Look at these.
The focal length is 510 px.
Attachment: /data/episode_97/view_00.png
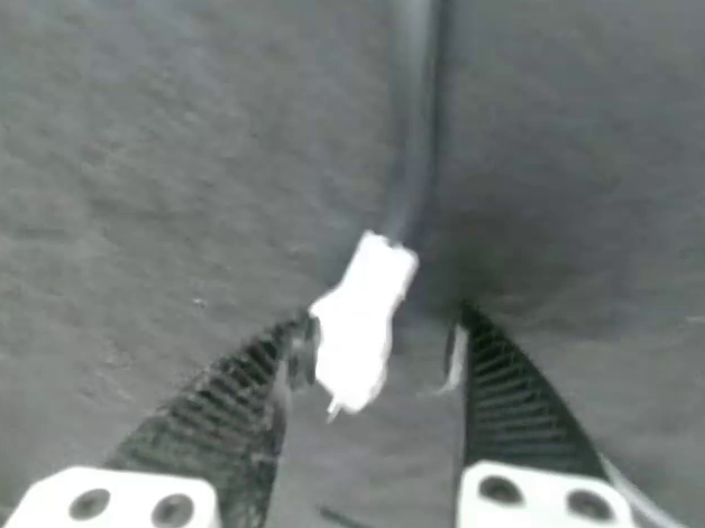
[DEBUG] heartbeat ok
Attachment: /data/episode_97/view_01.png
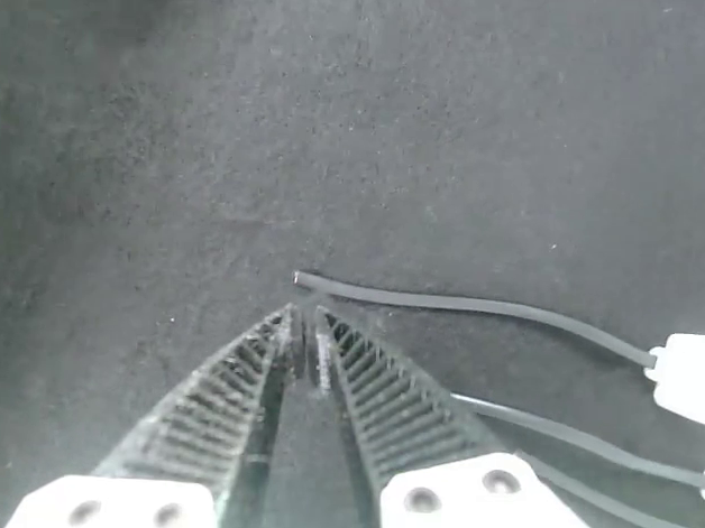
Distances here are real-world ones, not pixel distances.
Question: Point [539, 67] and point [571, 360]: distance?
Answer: 4.2 in

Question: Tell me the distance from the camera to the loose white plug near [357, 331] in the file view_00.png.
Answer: 4.6 in

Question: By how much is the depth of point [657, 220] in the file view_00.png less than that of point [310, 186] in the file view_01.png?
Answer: 3.3 in

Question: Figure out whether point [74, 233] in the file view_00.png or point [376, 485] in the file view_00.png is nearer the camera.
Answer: point [74, 233] in the file view_00.png

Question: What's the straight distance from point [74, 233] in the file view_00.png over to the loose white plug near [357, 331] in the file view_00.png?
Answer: 2.7 in

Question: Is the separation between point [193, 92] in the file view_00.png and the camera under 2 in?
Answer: nope

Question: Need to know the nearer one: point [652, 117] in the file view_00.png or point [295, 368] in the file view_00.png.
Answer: point [652, 117] in the file view_00.png

